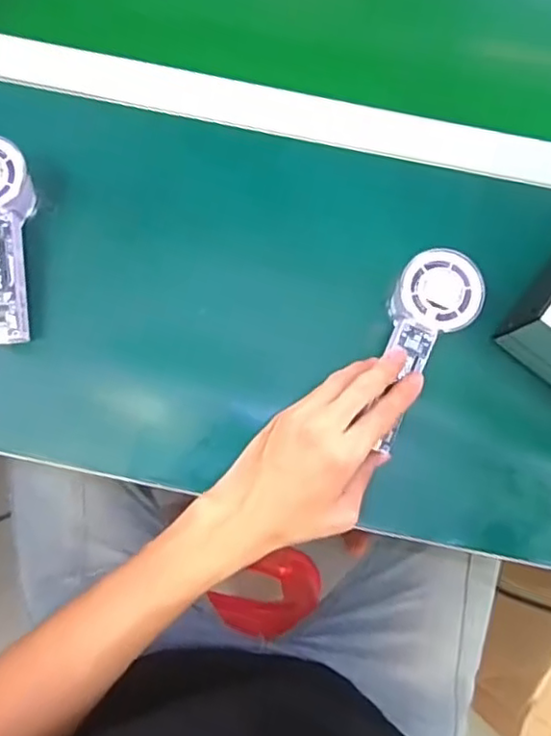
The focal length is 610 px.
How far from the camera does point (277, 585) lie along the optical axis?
38.66 inches

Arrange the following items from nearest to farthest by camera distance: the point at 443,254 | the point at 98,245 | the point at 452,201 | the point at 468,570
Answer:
the point at 443,254, the point at 98,245, the point at 452,201, the point at 468,570

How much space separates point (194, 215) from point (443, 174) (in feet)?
0.753

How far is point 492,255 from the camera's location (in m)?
0.548

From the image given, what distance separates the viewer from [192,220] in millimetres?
531

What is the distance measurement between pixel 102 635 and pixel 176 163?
36.5cm

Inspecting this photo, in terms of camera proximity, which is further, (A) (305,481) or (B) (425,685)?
(B) (425,685)

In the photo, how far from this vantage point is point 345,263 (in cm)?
57.7

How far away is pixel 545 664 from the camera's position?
84.5cm

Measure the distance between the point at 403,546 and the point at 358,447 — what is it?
0.324 metres

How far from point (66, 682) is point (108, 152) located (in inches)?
15.07

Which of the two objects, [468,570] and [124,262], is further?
[468,570]

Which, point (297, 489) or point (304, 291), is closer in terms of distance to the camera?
point (297, 489)

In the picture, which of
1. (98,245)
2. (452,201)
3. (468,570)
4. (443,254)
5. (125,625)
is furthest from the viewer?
(468,570)

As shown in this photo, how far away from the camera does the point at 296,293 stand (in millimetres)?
577

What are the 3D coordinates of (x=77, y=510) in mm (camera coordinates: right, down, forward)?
(-199, 141, 612)

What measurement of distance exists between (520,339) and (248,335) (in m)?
0.236

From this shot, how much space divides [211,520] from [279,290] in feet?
0.795

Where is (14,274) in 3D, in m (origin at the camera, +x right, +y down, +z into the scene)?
(-0.193, -0.070, 0.434)

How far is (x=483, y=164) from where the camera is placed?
1.818 feet

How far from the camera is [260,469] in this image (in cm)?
41.1

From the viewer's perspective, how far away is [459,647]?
62.4 cm

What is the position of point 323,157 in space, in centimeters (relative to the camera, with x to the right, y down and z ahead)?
(4.4, -19.6, 54.8)
